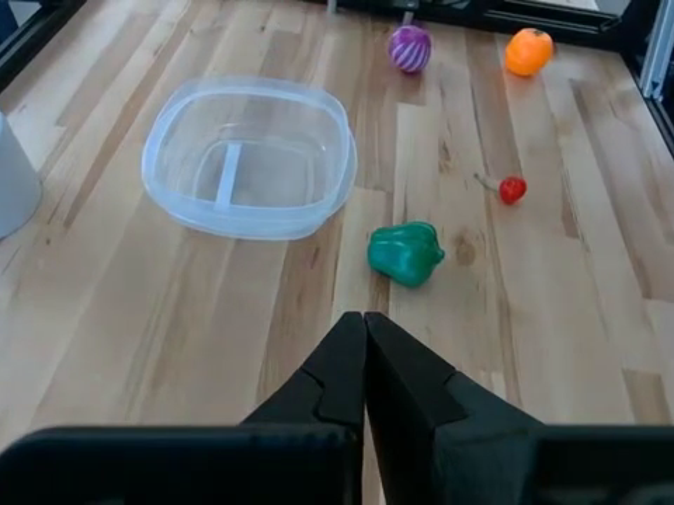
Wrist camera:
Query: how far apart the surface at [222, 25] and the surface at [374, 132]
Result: Approx. 26.0 cm.
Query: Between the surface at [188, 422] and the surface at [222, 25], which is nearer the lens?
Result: The surface at [188, 422].
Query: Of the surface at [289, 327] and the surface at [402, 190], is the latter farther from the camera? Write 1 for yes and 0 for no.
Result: 1
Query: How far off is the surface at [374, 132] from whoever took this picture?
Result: Approx. 47.9 cm.
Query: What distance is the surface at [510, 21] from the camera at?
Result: Approx. 63.1 cm.
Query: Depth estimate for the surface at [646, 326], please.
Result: Approx. 37.7 cm.
